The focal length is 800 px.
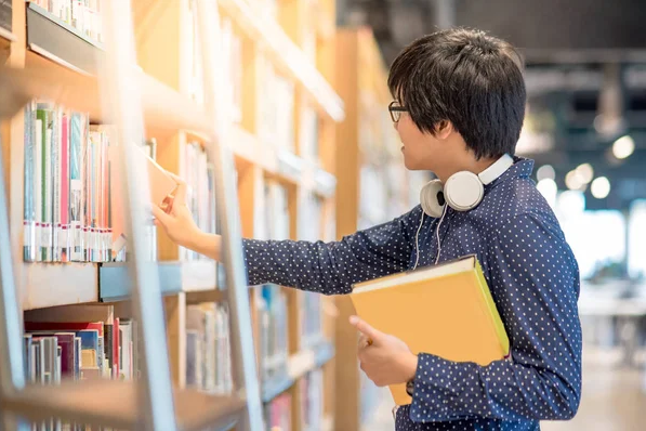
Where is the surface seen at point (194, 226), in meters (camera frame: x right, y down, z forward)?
(-0.26, 0.02, 1.61)

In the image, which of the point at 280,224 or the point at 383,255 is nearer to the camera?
the point at 383,255

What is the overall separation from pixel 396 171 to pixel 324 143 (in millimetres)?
3151

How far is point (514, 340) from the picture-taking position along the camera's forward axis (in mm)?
1341

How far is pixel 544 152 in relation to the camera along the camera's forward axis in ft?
41.4

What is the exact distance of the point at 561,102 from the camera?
1283 centimetres

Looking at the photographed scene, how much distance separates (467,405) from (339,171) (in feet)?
10.3

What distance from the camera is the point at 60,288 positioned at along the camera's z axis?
4.32ft

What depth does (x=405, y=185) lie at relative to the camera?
26.7 feet

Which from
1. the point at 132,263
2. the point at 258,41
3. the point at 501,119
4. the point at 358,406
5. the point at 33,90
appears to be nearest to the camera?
the point at 132,263

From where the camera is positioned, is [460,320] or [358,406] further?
[358,406]

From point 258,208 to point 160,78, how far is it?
85 cm

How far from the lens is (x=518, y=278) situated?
1340mm

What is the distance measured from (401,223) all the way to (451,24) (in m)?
6.42

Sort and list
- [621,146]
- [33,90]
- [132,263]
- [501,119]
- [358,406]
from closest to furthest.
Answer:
[132,263], [33,90], [501,119], [358,406], [621,146]

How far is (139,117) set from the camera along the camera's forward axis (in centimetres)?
99

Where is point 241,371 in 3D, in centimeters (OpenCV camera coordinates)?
(-12, 22, 113)

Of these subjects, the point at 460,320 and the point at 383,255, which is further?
the point at 383,255

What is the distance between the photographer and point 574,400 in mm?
1309

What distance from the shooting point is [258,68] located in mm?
2672

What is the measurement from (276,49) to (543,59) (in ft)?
23.2

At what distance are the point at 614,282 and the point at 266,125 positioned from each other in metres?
13.6

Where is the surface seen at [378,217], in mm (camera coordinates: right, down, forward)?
(396, 12, 5715)
